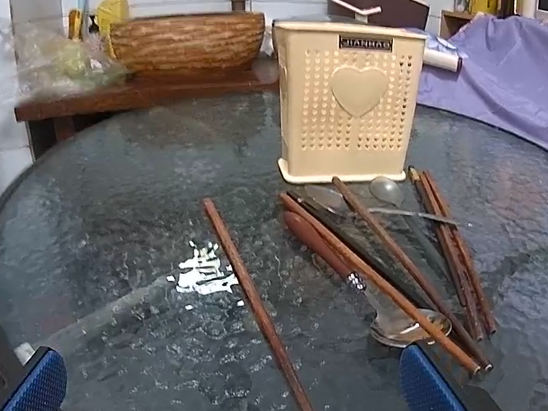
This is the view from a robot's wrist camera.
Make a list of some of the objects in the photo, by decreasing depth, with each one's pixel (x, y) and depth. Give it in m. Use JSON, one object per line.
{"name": "brown wash basin", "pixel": [214, 40], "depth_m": 0.821}
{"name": "metal spoon", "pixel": [328, 198], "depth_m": 0.378}
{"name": "beige plastic utensil holder", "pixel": [348, 92], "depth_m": 0.362}
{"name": "brown wooden chopstick", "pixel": [444, 232], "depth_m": 0.313}
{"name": "brown wooden chopstick", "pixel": [352, 258], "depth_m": 0.269}

